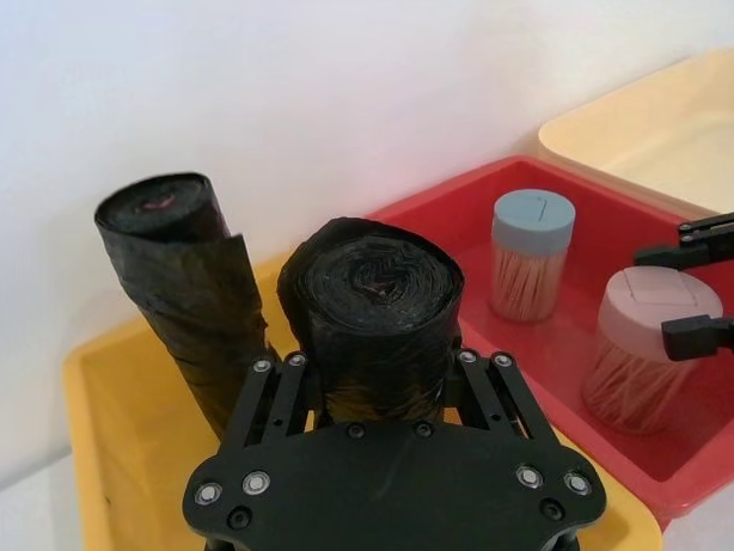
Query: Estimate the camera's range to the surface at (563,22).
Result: ~38.7 centimeters
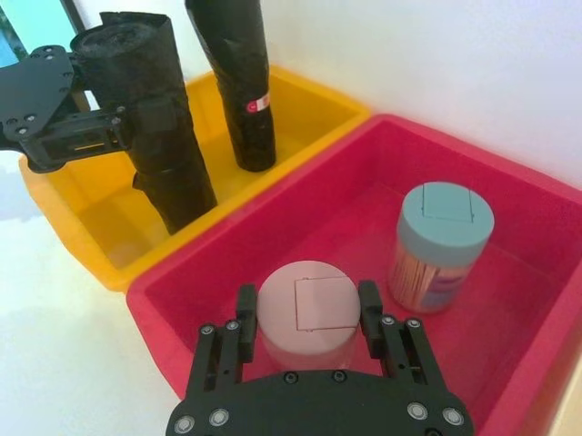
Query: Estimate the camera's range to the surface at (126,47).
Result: ~16.4 centimeters
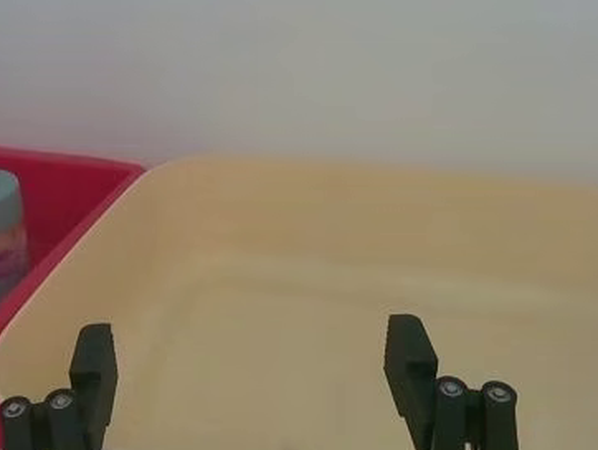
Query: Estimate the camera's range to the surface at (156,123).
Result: ~41.8 centimeters
